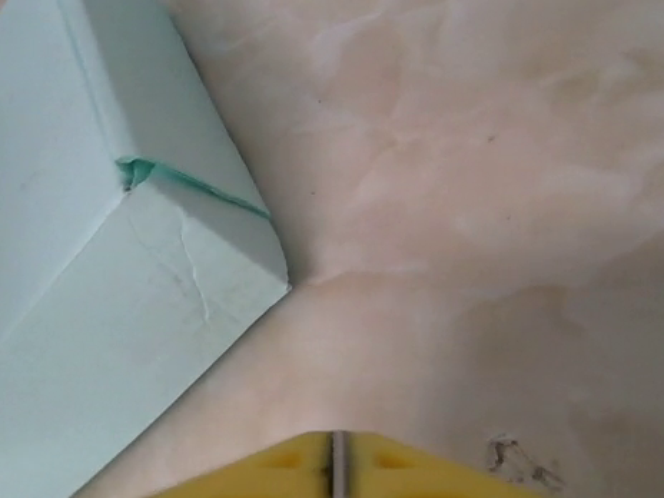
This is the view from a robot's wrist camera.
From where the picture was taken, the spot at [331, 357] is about 4.9 inches away.
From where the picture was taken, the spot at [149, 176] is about 4.4 inches away.
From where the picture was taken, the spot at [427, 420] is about 4.3 inches away.
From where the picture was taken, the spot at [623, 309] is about 3.6 inches away.
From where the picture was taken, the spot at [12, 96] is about 5.9 inches away.
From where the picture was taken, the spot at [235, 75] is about 6.4 inches away.
